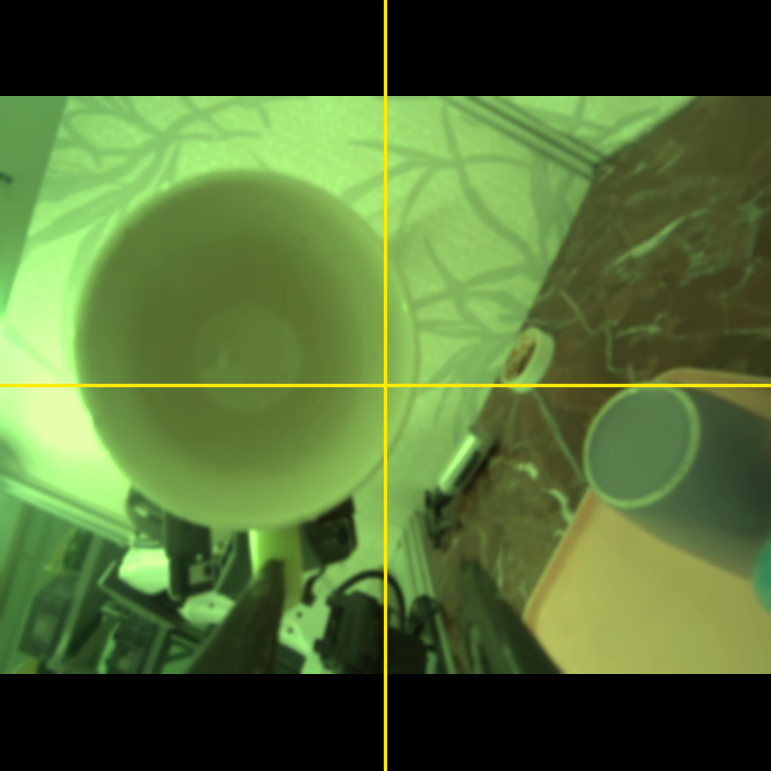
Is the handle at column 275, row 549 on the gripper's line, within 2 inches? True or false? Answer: true
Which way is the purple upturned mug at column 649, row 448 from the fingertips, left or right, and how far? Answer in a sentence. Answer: Measured left/right from the fingertips, the purple upturned mug at column 649, row 448 sits 6.3 inches right.
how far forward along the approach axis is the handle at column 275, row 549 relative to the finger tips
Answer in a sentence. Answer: Only counting the approach direction, the handle at column 275, row 549 is forward of the fingertip plane by 0.4 inches.
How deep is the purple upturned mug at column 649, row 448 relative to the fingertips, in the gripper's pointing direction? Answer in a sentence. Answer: Along the gripper's pointing direction, the purple upturned mug at column 649, row 448 lies ahead of the fingertips by 3.8 inches.
